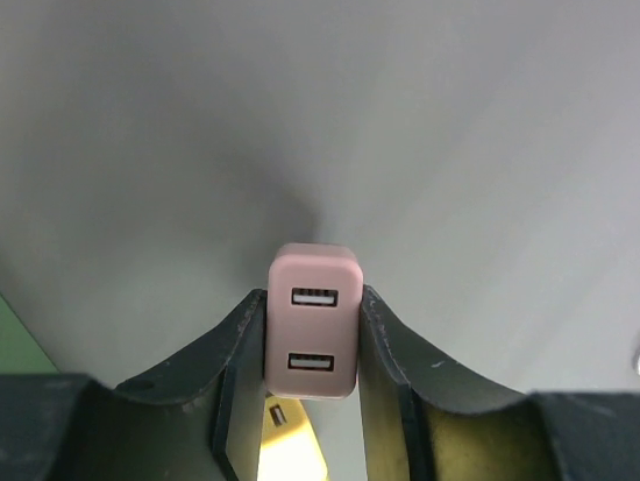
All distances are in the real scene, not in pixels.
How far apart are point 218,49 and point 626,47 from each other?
0.179 m

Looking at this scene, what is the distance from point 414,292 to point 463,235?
0.111 feet

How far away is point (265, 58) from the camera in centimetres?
14.7

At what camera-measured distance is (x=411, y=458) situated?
6.0cm

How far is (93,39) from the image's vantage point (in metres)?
0.128

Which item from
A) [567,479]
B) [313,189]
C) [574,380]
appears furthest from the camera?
[574,380]

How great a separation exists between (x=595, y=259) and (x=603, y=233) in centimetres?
1.5

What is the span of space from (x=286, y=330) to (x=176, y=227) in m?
0.062

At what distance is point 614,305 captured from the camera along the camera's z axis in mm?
272

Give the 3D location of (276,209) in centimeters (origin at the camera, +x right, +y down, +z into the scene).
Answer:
(-1.6, -1.2, 16.9)

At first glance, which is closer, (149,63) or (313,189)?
(149,63)

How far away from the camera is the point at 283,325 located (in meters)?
0.121

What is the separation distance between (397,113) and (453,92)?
0.99 inches

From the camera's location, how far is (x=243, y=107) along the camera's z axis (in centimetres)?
15.0

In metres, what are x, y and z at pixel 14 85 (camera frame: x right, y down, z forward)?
(-0.086, -0.044, 0.125)

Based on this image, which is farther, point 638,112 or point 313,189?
point 638,112

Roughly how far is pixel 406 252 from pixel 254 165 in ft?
0.259

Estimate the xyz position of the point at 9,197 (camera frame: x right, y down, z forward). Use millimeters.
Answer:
(-94, -13, 134)

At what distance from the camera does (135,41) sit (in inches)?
5.18

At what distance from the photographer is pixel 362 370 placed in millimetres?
117

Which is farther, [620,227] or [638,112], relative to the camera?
[620,227]

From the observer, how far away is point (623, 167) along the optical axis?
9.02 inches

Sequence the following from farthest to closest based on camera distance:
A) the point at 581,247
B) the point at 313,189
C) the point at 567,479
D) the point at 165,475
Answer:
the point at 581,247 > the point at 313,189 > the point at 165,475 > the point at 567,479
